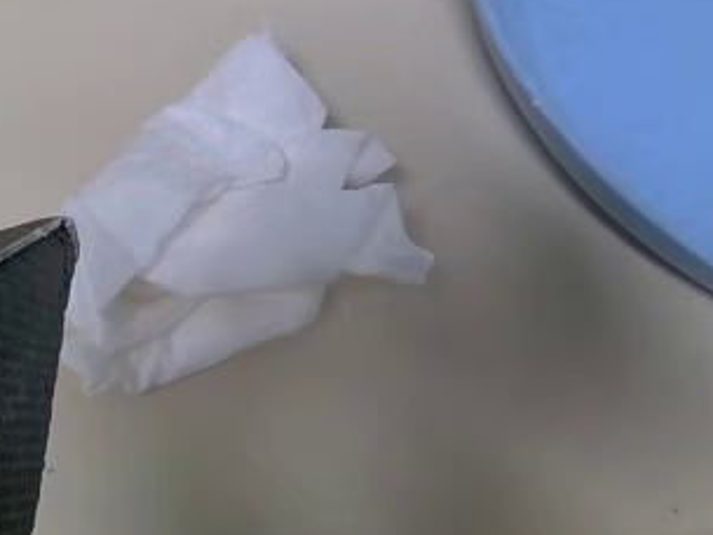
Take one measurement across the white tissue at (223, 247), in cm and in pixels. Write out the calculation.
Actual size ≈ 5.0 cm
Opposite edges: (168, 109), (261, 342)
Size in the image = √((261 - 168)² + (342 - 109)²) = 251 px
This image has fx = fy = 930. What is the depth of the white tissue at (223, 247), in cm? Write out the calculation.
Distance from the camera = focal length × actual size / size in the image = 930 × 5.0 / 251 = 18.5 cm
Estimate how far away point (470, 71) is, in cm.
21.7
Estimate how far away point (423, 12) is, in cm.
22.5
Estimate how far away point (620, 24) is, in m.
0.228
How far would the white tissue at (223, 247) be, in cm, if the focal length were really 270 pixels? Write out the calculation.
Distance from the camera = focal length × actual size / size in the image = 270 × 5.0 / 251 = 5.4 cm
